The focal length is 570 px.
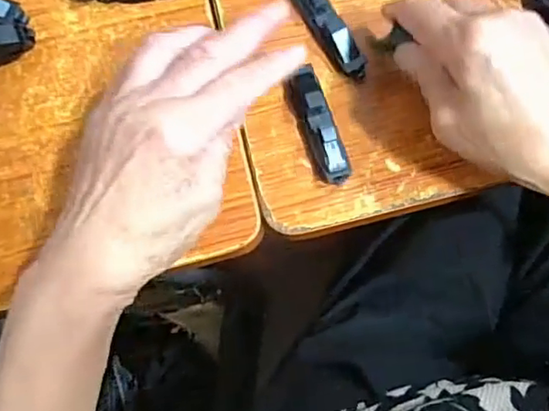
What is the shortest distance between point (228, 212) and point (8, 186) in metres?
0.128

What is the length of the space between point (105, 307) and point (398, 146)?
18.3 cm

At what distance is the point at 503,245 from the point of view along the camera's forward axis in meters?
0.469

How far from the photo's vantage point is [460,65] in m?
0.262

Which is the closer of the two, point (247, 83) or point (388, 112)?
point (247, 83)

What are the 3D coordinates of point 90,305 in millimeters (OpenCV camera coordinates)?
(-84, 46, 288)

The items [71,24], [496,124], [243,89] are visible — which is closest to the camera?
[496,124]

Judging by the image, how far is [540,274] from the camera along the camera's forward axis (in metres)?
0.469

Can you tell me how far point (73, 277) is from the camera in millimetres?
288

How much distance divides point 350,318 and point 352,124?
0.153 meters

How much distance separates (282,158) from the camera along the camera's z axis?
34.5 centimetres

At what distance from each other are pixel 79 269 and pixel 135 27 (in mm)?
164

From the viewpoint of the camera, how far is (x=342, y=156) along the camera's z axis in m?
0.332

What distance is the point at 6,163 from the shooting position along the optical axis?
35.9cm

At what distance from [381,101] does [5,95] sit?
22.7 cm

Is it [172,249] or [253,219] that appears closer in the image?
[172,249]

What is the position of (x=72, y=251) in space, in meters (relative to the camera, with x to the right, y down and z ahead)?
(-0.093, 0.021, 0.288)

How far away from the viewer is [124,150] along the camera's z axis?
28.3 centimetres

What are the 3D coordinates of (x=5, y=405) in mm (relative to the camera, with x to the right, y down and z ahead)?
(-119, 89, 286)

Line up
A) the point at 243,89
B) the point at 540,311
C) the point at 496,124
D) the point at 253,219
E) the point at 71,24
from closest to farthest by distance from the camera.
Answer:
the point at 496,124 < the point at 243,89 < the point at 253,219 < the point at 71,24 < the point at 540,311

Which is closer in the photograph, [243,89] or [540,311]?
[243,89]

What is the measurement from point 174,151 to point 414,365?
10.37 inches

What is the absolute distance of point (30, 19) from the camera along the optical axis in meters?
0.374
